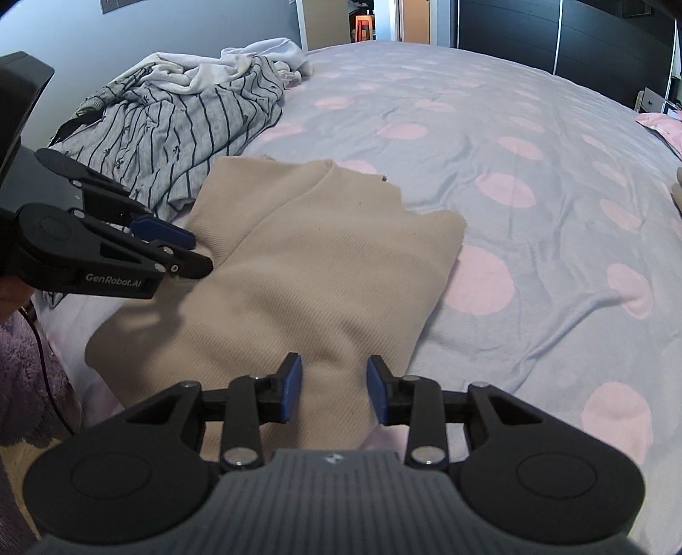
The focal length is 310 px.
Relative to the camera, is point [476, 403] nearer than point [457, 440]?
a. No
b. Yes
Answer:
b.
So how far away from us is point [242, 273] in this picture?
a. 1.442 m
b. 0.349 m
c. 0.172 m
d. 0.710 m
Answer:
c.
How far from the camera would you say point [309, 133] is?
a. 0.220 m
b. 0.399 m
c. 0.724 m
d. 1.312 m
Answer:
b.
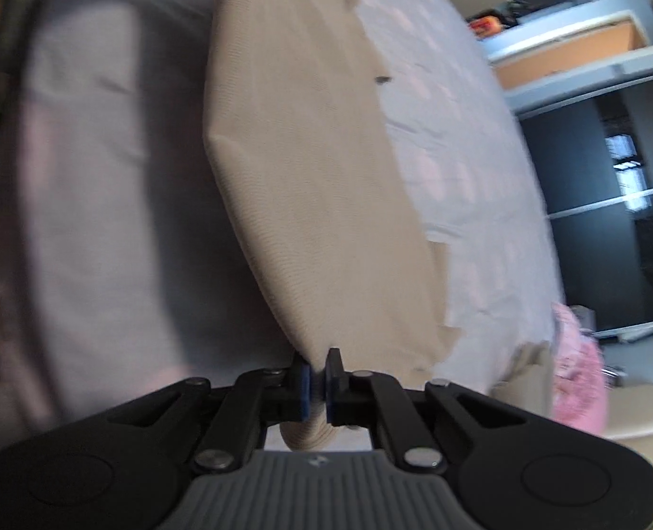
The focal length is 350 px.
Relative to the camera, is point [611, 250] nearer than point [145, 348]?
a. Yes
b. No
Answer:
b.
So how far away from us is point [184, 411] in this picture?
a. 0.070 m
b. 0.150 m
c. 0.033 m
Answer:
a.
How far from the camera would you say point [319, 488] is?
a. 0.323 m
b. 0.090 m
c. 0.048 m
d. 0.171 m
Answer:
c.
